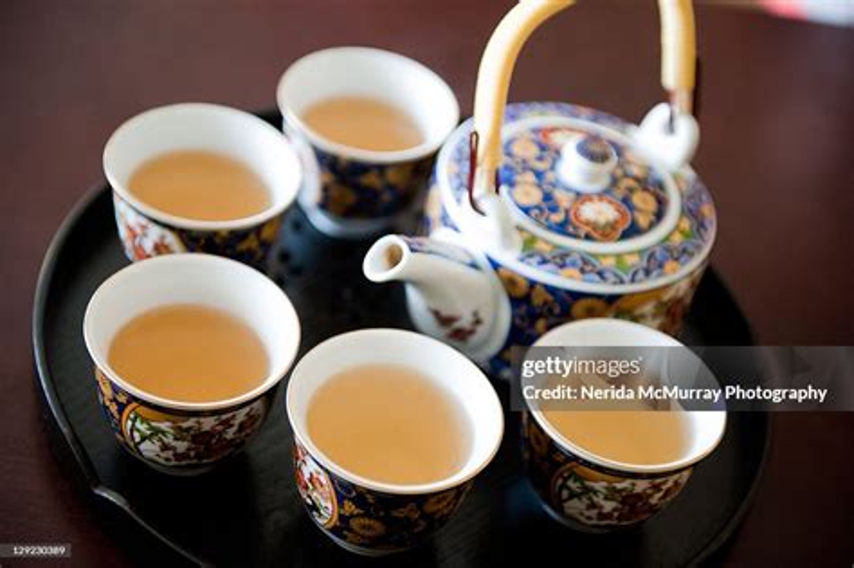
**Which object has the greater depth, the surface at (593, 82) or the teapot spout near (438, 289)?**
surface at (593, 82)

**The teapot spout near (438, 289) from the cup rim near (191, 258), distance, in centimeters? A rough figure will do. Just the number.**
10

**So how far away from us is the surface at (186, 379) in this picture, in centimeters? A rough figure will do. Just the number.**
64

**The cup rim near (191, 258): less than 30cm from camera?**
no

